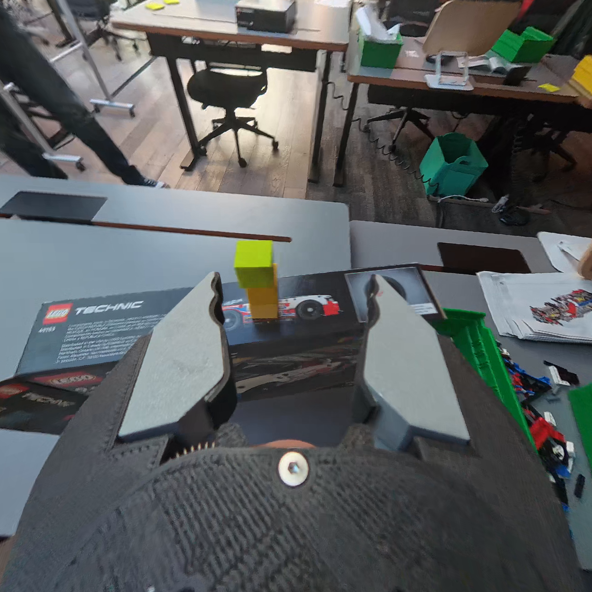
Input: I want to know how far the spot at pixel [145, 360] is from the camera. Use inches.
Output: Approximately 3.1 in
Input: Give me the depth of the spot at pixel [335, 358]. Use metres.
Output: Approximately 0.315 m
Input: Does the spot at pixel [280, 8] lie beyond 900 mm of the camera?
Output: Yes
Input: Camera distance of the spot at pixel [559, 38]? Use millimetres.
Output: Approximately 1712 mm
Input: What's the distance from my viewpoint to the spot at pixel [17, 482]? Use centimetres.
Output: Approximately 36.7 cm
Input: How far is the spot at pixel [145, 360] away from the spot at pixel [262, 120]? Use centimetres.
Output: Approximately 298.3 cm
